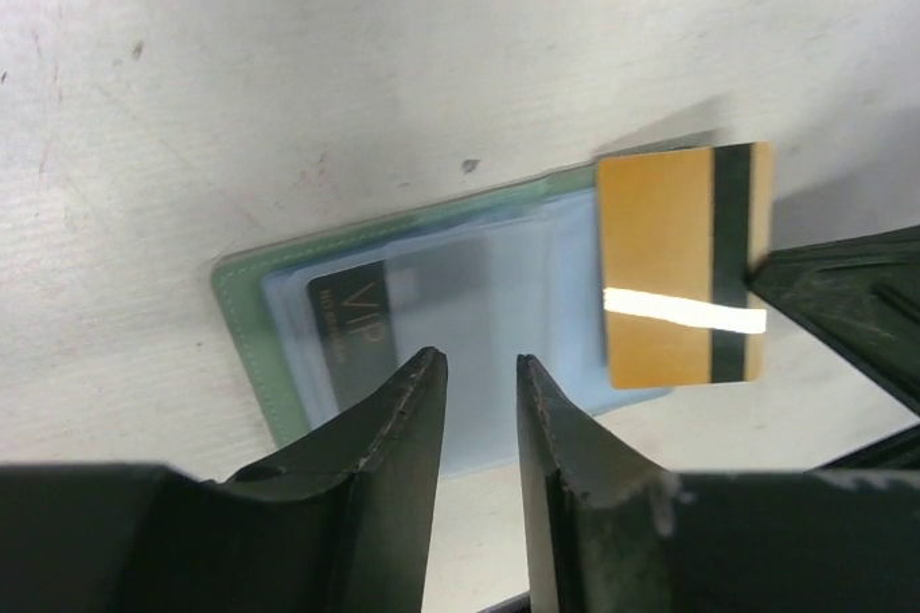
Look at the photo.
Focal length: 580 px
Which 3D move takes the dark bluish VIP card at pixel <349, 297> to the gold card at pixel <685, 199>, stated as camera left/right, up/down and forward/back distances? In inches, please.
4.1 right, 1.2 up and 0.5 forward

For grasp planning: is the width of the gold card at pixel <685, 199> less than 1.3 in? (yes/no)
no

